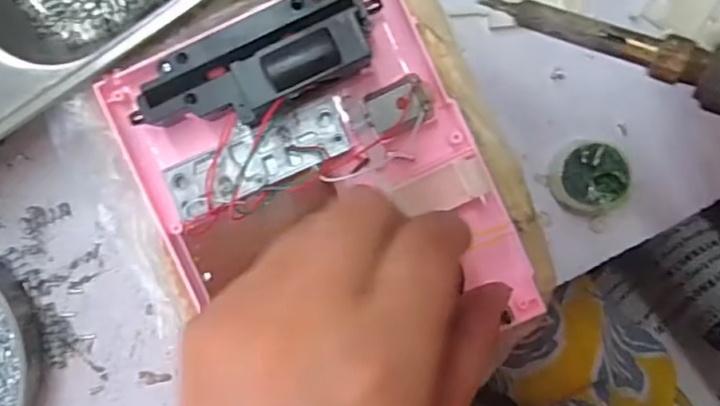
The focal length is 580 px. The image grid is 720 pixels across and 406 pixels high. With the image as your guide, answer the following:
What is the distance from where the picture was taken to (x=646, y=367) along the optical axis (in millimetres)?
388

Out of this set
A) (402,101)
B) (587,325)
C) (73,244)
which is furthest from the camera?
(587,325)

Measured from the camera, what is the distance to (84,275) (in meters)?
0.278

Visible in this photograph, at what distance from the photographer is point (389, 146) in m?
0.241

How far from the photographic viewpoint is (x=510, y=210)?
0.241 meters

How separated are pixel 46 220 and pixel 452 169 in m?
0.192

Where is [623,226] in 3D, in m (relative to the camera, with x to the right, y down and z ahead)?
(0.127, 0.011, 0.284)

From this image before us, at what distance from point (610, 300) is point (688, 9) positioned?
658mm

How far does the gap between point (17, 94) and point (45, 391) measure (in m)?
0.144

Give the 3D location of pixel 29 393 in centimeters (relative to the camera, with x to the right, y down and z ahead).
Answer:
(-15.7, 9.0, 27.5)

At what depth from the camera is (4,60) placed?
0.743 feet

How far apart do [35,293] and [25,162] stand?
0.063 meters

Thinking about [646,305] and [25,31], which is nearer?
[25,31]

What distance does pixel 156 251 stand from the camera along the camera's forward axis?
0.782 ft

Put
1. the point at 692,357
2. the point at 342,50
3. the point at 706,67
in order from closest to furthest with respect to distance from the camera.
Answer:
the point at 706,67
the point at 342,50
the point at 692,357

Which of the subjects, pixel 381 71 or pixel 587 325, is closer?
pixel 381 71

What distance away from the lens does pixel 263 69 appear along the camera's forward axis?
20.8cm

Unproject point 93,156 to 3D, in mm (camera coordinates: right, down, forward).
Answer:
(-112, -20, 236)

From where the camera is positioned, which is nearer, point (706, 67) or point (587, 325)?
point (706, 67)

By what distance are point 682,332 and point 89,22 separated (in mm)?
767

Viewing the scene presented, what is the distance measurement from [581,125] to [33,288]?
27.5cm

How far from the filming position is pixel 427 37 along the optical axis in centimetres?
23.3

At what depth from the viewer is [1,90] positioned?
228 mm
